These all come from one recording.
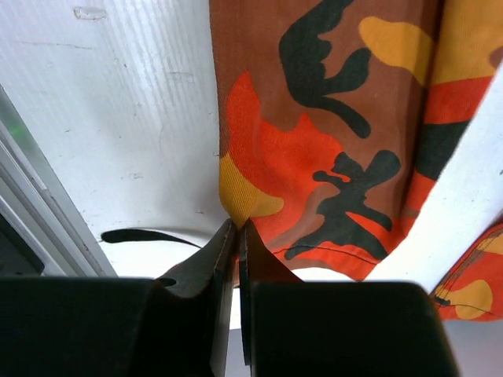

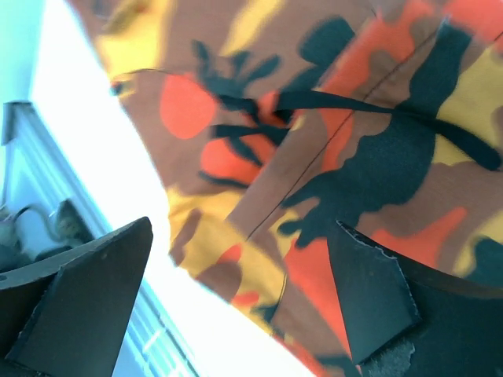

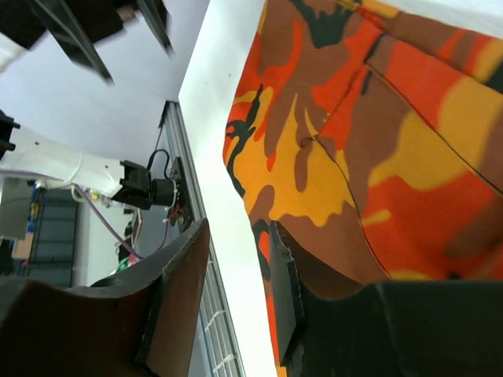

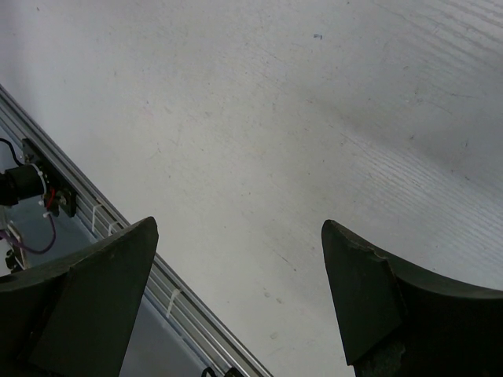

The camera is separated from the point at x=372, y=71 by 0.203 m.
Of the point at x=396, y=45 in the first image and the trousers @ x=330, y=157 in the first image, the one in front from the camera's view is the point at x=396, y=45 in the first image.
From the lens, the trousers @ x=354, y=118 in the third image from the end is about 0.182 m away.
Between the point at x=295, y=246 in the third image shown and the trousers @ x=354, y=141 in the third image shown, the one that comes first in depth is the point at x=295, y=246 in the third image shown.
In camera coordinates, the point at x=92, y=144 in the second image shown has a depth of 0.415 m.
